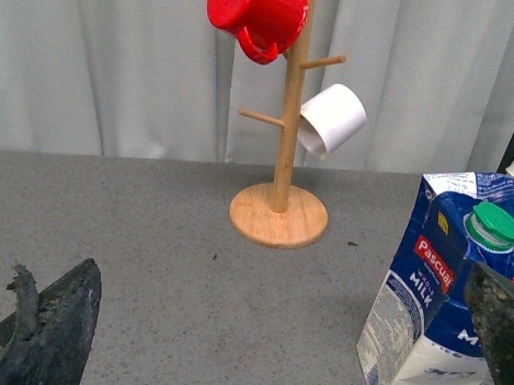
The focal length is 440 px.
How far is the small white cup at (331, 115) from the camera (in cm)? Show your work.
Actual size ≈ 8.9 cm
Endpoints: (301, 142), (355, 95)
Size in the image = sqrt((355 - 301)^2 + (142 - 95)^2) = 72 px
Depth = focal length * actual size / size in the image = 440 * 8.9 / 72 = 54.4 cm
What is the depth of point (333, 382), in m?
0.386
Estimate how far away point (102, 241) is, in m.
0.523
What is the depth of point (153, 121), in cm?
66.1
